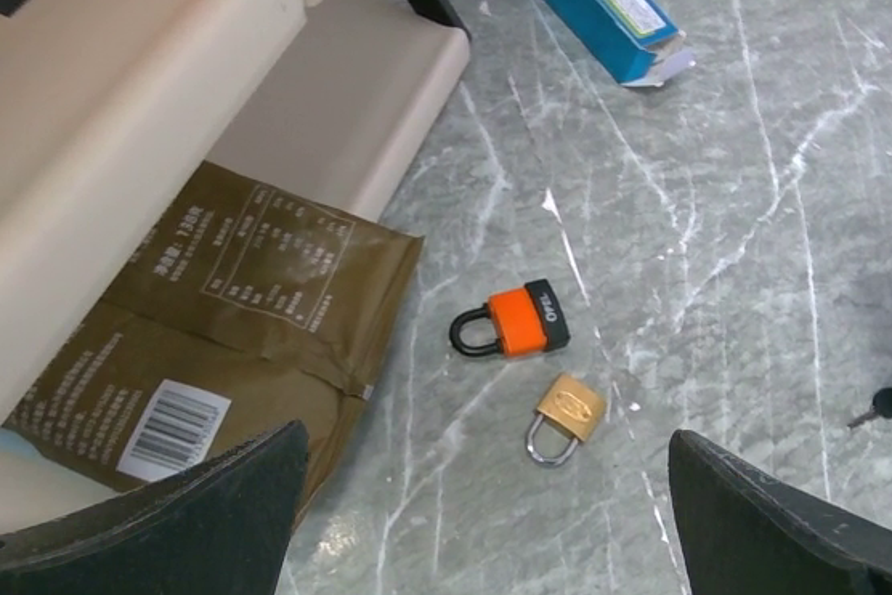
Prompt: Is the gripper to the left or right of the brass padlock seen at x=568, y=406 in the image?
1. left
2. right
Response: 1. left

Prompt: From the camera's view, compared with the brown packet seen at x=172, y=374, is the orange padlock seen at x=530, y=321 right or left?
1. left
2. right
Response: 2. right

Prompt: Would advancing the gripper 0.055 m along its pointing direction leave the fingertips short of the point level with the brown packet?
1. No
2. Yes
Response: 2. Yes

